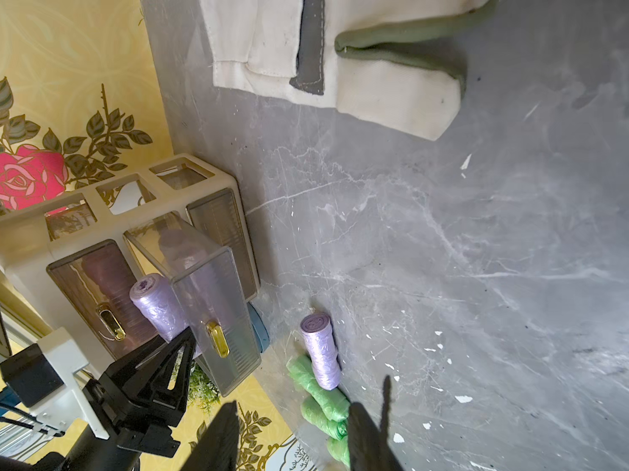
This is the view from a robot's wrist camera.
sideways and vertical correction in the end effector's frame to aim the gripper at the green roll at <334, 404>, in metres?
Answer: The alignment correction needed for the green roll at <334, 404> in the end effector's frame is 0.068 meters right and 0.278 meters down.
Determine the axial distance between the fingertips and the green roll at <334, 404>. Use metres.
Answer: The green roll at <334, 404> lies ahead of the gripper tips, along the gripper axis, by 0.219 meters.
